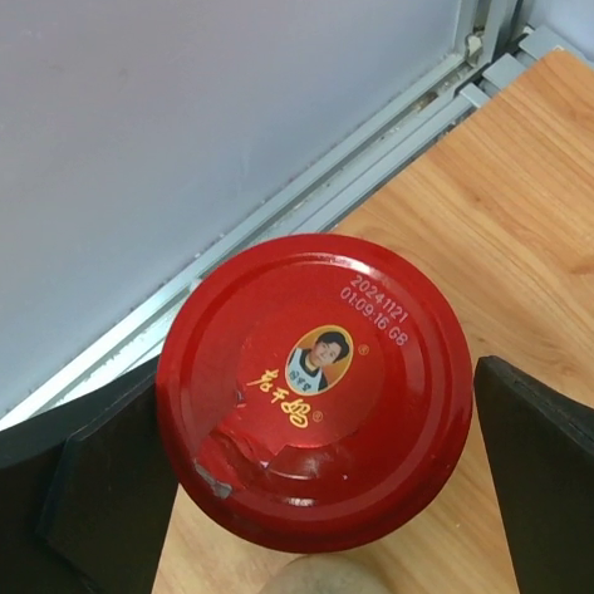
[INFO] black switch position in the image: no black switch in view
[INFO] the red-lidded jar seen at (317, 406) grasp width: 2.6 inches
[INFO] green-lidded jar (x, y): not in view
